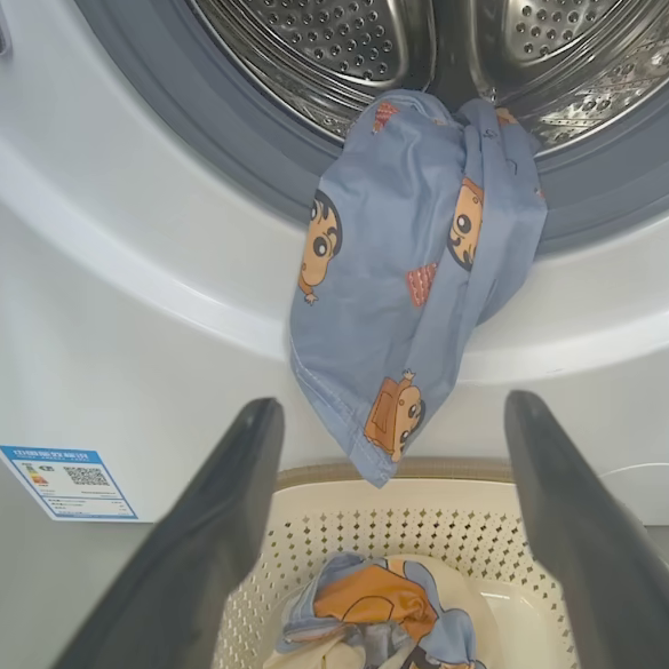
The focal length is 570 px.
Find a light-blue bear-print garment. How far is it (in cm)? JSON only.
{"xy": [427, 217], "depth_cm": 26.4}
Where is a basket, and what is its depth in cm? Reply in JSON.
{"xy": [441, 517], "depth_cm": 41.3}
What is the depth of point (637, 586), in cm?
6.4
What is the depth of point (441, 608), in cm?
37.3
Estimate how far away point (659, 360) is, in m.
0.324
